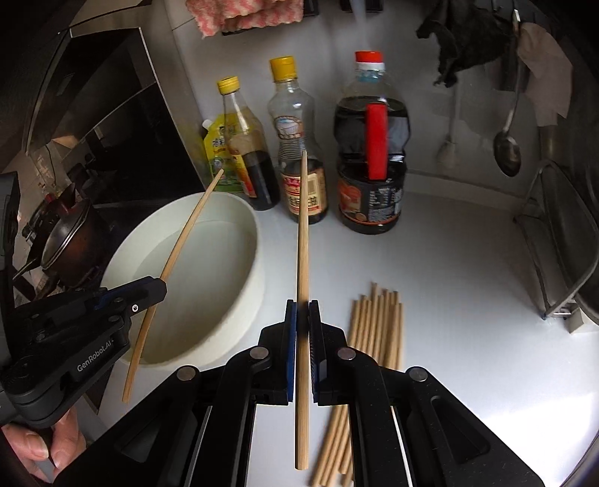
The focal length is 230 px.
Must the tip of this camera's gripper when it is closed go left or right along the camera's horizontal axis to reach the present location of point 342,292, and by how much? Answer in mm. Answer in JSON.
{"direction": "right", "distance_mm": 53}

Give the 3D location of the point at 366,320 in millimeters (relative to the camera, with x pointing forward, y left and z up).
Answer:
(260, -78, -78)

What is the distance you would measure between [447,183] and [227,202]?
1.290ft

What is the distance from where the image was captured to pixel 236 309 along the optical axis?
0.704 ft

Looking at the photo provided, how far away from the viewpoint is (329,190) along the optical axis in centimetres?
42.9

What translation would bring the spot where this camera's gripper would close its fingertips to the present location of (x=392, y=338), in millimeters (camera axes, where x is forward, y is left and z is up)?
(106, -104, -59)

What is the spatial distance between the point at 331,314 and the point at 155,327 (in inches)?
9.73

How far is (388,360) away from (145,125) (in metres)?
0.578

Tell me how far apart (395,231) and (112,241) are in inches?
22.27

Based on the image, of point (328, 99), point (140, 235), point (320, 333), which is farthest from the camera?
point (140, 235)

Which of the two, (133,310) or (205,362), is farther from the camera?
(205,362)

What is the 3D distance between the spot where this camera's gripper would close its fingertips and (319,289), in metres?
0.175

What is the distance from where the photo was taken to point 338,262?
32.5 cm

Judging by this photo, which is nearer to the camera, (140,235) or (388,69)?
(388,69)

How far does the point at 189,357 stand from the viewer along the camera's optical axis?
19.1cm

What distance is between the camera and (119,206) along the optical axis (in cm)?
60.0

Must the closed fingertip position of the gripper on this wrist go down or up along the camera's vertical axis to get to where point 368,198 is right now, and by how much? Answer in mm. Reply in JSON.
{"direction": "up", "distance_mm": 112}

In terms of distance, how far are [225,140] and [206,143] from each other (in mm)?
148

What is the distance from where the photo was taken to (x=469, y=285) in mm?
260

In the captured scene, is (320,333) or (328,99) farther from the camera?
(328,99)

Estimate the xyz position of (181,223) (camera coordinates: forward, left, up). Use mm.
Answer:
(387, 223, 59)

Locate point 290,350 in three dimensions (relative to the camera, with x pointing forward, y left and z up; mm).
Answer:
(82, 4, -36)

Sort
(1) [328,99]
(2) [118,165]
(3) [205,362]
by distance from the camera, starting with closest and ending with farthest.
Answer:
(3) [205,362] → (1) [328,99] → (2) [118,165]

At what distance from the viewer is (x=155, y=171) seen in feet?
1.462

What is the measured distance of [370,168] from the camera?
25.2 centimetres

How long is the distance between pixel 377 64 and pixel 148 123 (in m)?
0.427

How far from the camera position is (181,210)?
1.213 ft
